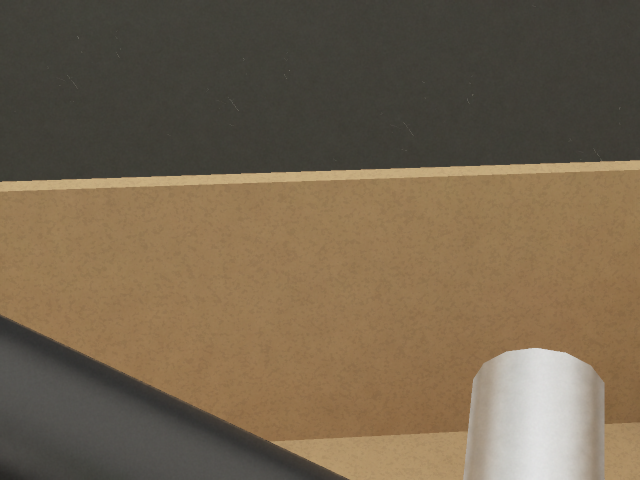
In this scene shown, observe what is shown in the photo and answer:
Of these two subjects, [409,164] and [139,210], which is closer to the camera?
[139,210]

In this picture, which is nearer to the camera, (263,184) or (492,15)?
(263,184)

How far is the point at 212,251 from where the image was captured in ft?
0.83

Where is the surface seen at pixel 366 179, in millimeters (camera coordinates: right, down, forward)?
(10, -13, 248)

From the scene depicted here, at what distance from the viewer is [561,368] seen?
22.4cm

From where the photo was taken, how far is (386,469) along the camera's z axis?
0.900 feet

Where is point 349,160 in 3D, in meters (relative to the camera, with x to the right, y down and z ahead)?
(0.017, -0.047, 0.679)

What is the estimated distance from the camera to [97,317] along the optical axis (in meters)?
0.26

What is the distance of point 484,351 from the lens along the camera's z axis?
0.27m

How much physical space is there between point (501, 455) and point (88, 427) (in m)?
0.08

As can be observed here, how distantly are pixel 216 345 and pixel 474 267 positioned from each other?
6.2 centimetres

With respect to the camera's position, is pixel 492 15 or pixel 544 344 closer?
pixel 544 344

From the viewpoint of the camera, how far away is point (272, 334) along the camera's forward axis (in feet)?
0.87

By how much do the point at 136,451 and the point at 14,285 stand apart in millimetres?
97

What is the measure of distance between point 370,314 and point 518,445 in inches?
2.47

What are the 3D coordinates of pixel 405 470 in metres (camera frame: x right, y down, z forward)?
(0.020, 0.055, 0.274)

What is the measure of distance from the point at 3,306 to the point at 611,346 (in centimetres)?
14.2

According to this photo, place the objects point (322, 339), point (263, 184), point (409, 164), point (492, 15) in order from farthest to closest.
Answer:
1. point (409, 164)
2. point (492, 15)
3. point (322, 339)
4. point (263, 184)

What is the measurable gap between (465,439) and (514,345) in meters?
0.03

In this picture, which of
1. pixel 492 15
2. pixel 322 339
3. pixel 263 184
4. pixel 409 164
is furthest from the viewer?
pixel 409 164

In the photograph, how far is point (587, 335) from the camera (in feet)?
0.90

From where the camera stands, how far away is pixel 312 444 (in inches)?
11.10

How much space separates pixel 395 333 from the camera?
0.27 metres
